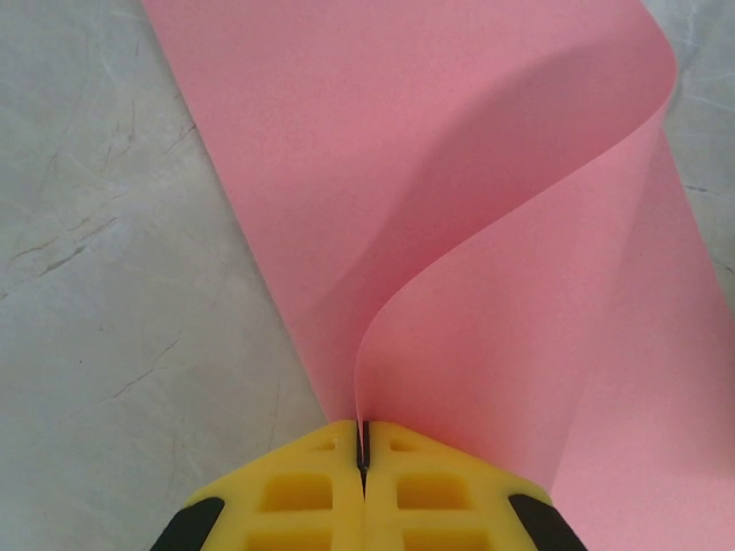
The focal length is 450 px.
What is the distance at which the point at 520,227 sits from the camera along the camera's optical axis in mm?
97

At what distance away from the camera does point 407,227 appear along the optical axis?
9.5 cm

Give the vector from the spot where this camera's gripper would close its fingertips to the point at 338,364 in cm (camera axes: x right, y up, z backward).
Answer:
(-0.5, 1.7, -0.1)

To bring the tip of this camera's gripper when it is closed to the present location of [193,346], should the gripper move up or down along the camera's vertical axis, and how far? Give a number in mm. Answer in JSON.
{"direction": "up", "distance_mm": 21}

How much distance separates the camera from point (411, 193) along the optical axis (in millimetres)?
94

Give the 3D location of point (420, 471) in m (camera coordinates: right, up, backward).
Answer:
(0.009, -0.031, -0.071)

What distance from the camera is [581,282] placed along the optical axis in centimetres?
9.9

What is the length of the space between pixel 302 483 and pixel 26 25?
3.80 inches

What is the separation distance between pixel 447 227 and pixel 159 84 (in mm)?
64

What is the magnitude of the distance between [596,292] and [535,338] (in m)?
0.018

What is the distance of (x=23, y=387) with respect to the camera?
8.7cm

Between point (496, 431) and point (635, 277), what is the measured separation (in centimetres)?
4.7

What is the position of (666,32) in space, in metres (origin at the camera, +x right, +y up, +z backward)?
(0.069, 0.055, -0.100)

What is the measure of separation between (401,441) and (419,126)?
0.205ft

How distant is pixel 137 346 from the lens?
0.089m

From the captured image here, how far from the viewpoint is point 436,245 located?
0.314 feet

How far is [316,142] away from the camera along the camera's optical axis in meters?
0.091

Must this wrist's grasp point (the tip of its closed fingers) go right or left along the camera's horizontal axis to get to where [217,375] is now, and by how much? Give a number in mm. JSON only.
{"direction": "left", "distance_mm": 30}

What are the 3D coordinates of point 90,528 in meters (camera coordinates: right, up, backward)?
(-0.054, -0.050, -0.089)

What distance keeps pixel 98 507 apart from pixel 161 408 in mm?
24

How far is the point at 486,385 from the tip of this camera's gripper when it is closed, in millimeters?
29

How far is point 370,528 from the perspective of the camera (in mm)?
57
